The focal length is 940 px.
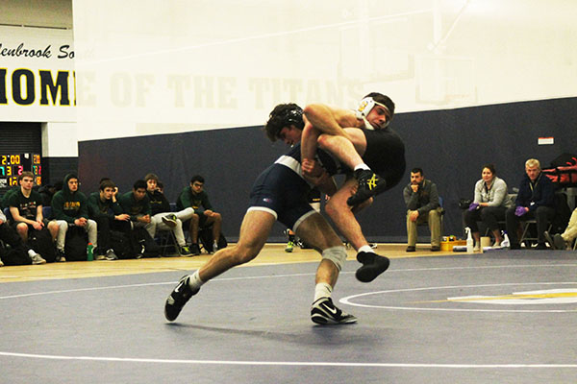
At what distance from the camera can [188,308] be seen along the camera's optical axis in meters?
6.18

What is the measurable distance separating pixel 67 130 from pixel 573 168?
1590 centimetres

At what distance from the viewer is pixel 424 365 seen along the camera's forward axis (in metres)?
3.80

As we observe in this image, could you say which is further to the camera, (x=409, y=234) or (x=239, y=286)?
(x=409, y=234)

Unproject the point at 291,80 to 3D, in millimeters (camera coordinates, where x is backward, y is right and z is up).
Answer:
(-16922, 60, 2011)

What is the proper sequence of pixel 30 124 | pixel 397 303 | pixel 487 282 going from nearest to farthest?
1. pixel 397 303
2. pixel 487 282
3. pixel 30 124

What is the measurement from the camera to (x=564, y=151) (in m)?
13.5

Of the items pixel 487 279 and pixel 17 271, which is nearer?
pixel 487 279

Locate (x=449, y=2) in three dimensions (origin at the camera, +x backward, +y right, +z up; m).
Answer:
(-14.83, 2.53, 2.99)

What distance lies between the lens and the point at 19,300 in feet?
23.2

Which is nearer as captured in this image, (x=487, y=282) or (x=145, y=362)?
(x=145, y=362)

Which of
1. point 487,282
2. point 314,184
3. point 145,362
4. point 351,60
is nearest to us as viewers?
point 145,362

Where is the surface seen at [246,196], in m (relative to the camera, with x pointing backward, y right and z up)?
(-17.50, -0.78, -0.08)

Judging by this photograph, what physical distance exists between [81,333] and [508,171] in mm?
10205

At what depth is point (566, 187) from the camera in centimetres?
1252

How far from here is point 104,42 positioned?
19.3 meters

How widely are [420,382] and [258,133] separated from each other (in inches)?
547

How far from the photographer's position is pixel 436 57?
587 inches

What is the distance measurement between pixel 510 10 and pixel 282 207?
9.96 m

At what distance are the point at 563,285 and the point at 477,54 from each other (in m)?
7.82

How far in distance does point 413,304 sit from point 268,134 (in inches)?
63.2

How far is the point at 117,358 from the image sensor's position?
162 inches

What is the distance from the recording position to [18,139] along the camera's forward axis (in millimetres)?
24500
